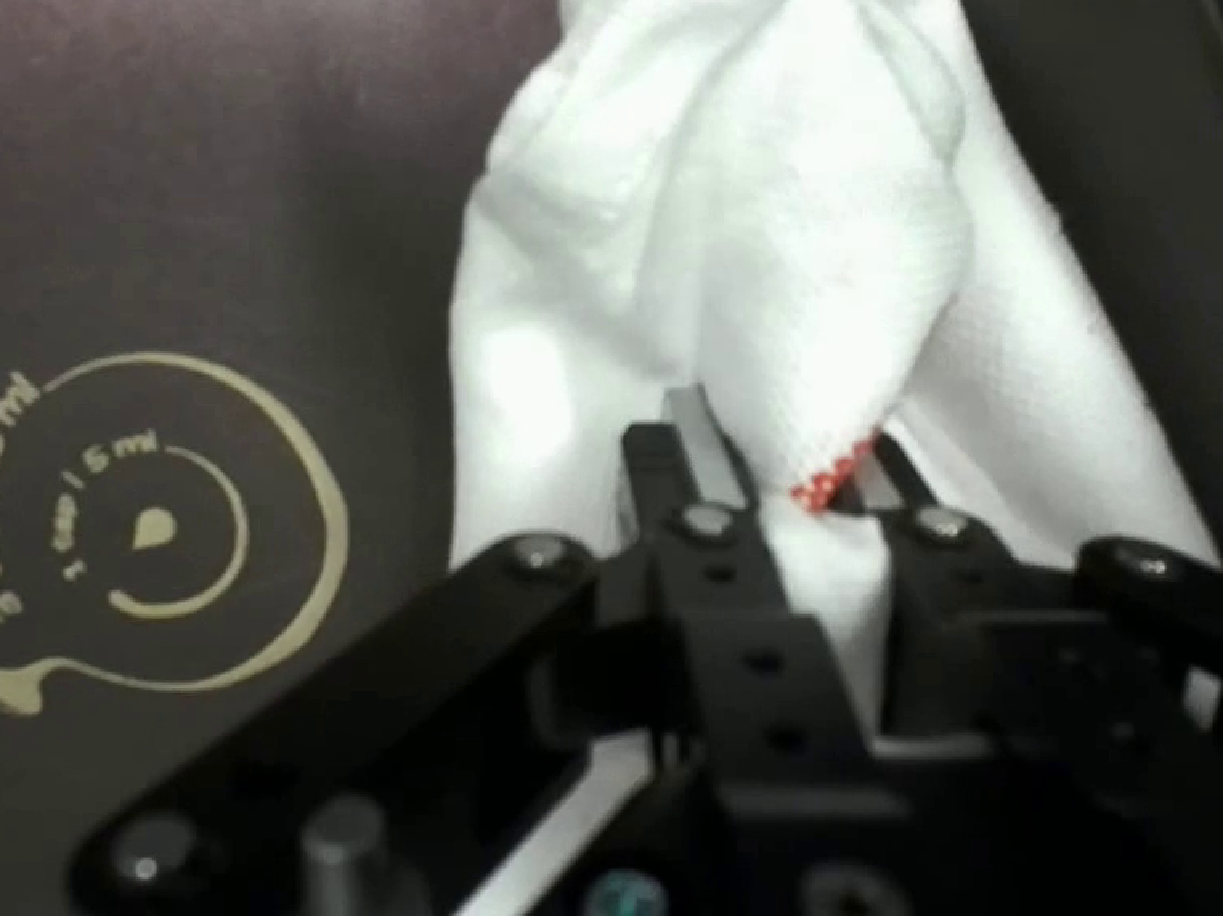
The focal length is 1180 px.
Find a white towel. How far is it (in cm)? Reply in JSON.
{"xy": [763, 223], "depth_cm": 14.2}
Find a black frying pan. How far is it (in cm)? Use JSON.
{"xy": [21, 52], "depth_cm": 17.3}
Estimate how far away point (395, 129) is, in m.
0.176
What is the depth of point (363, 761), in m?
0.093
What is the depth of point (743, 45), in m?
0.144
